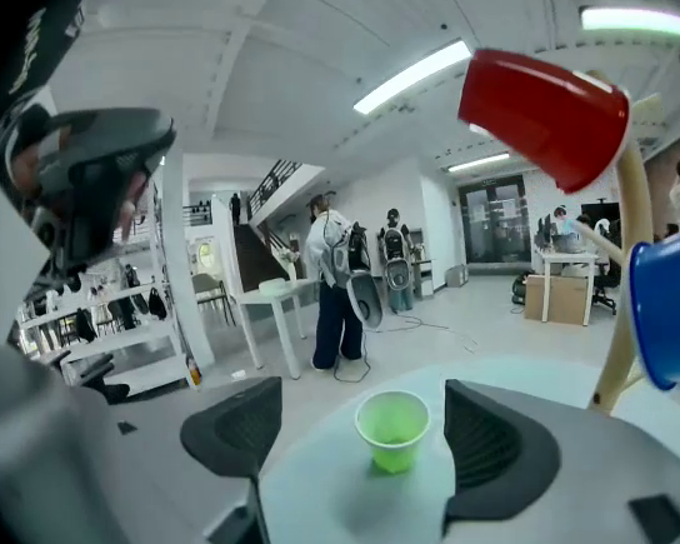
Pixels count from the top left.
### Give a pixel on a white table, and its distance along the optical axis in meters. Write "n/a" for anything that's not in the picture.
column 269, row 297, 1.45 metres

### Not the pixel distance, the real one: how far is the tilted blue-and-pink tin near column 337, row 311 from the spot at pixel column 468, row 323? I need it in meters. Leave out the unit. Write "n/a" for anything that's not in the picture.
n/a

